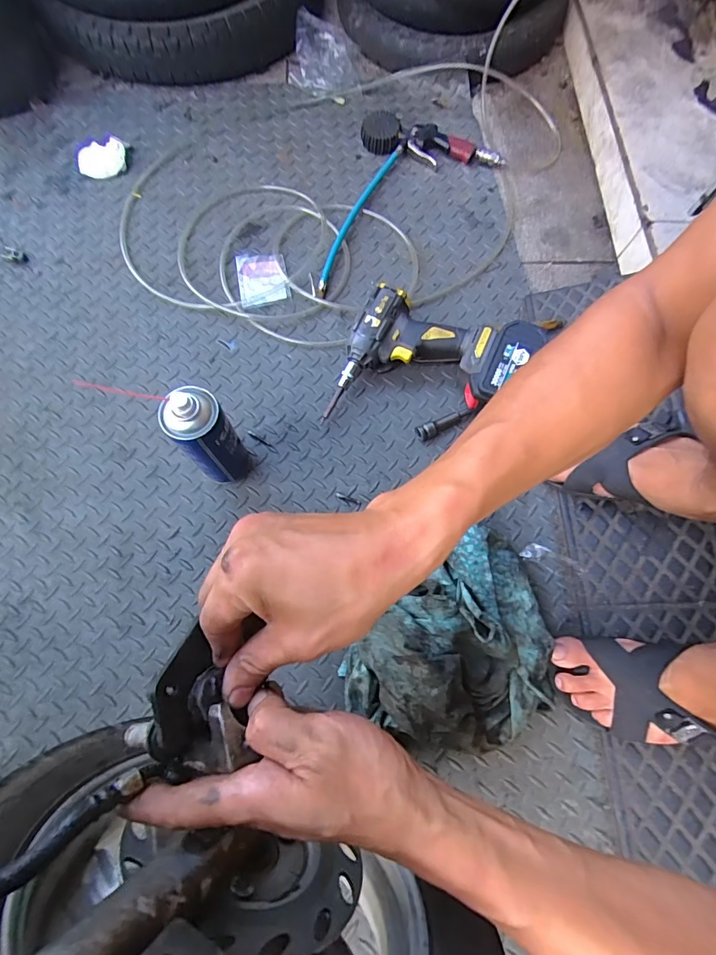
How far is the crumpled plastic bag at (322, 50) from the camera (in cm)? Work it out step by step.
Opposite edges: (303, 7), (303, 89)
Real size ~ 16.2 cm
Size in pixels = 89 - 7 = 82 px
Focal length ~ 440 px
Depth = focal length * real size / size in pixels = 440 * 16.2 / 82 = 86.9 cm
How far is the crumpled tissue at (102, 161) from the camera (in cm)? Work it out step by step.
Opposite edges: (77, 158), (127, 158)
Real size ~ 8.9 cm
Size in pixels = 127 - 77 = 50 px
Depth = focal length * real size / size in pixels = 440 * 8.9 / 50 = 78.3 cm
